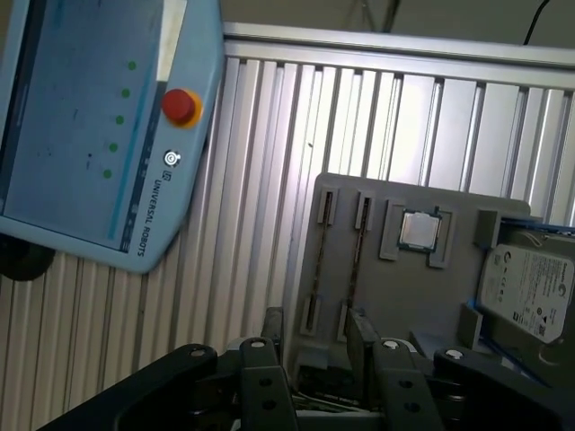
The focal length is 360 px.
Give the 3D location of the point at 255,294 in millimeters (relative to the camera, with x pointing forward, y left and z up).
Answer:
(375, 34, -79)

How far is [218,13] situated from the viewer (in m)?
0.333

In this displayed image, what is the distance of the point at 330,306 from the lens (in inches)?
14.02

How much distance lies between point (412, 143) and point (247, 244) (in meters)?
0.195

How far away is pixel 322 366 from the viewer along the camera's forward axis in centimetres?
32.6

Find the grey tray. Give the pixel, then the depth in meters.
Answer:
(423,296), 0.346 meters

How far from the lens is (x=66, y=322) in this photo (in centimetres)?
40.5

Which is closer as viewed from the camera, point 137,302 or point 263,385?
point 263,385

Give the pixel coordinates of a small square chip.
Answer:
[418, 231]

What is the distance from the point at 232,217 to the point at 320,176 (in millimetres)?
101

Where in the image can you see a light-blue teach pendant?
[81,117]

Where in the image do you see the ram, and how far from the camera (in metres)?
(319,266), 0.352 metres

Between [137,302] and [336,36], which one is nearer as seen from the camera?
[336,36]

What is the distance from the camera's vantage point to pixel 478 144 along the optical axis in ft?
1.118

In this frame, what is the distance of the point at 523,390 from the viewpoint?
3.44 inches

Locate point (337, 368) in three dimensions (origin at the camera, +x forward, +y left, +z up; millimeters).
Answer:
(343, -48, -145)

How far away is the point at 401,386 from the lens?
88 millimetres

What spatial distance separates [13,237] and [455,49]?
0.496m

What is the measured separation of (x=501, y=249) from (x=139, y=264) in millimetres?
338

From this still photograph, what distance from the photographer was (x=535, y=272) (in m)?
0.256
